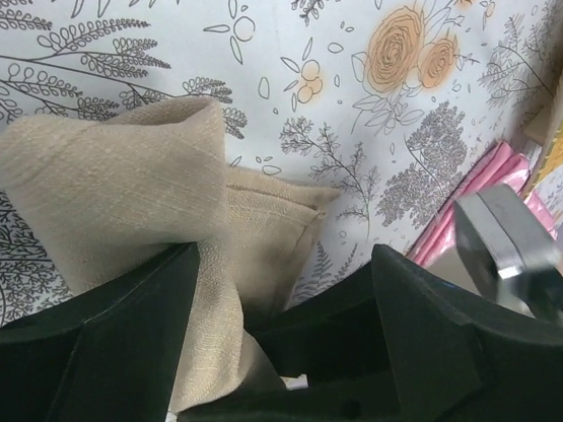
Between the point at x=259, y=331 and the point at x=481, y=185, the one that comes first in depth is the point at x=259, y=331.
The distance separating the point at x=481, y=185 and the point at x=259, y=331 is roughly 9 inches.
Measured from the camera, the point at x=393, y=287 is 5 inches away.
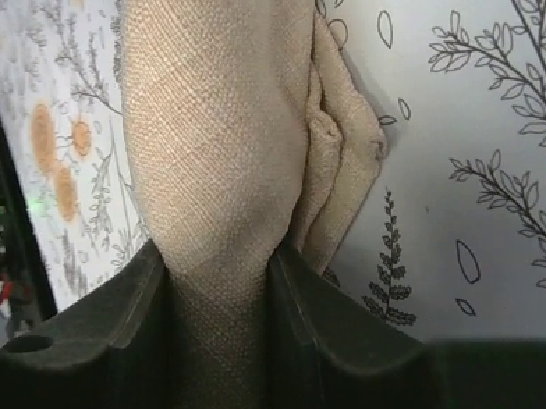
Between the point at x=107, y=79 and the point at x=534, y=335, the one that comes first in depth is the point at x=534, y=335.
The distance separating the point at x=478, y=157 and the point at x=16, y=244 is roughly 12 inches.
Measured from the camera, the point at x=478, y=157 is 4 inches away.
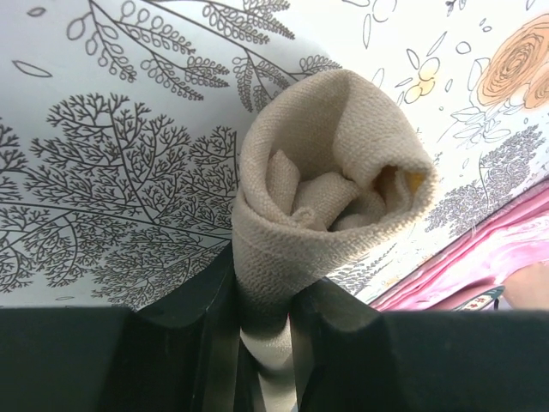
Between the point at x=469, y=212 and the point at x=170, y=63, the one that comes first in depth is the point at x=170, y=63.
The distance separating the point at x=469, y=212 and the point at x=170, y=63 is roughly 10 inches.
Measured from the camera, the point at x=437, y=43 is 4 inches away.
